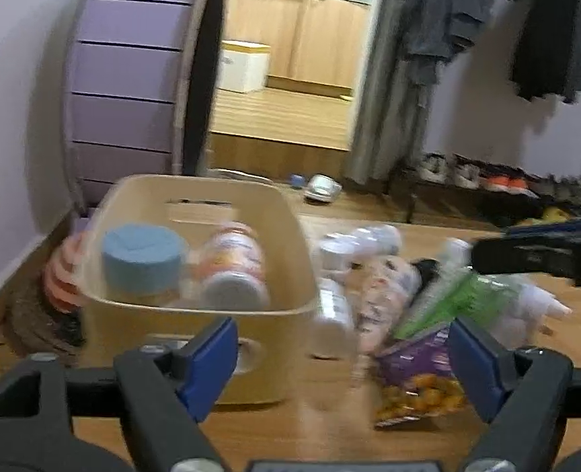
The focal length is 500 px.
> From the camera, how far is pixel x=435, y=381? In centimeters, please. Format: JSON
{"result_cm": 27.8}
> What's the z-distance of the purple snack packet at x=414, y=376 from the camera? In centimeters, please. Format: JSON
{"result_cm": 28.5}
> what is distance of the blue lid at x=143, y=262 to the camera
In centimeters, please. Format: JSON
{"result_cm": 25.7}
> Tell me if the clothes rack at x=552, y=27 is beyond 100 cm from the camera. Format: JSON
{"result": true}
> checking depth order, the large purple wheel at x=142, y=81 or the orange label at x=235, y=263 nearer the camera? Format: JSON
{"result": "orange label"}
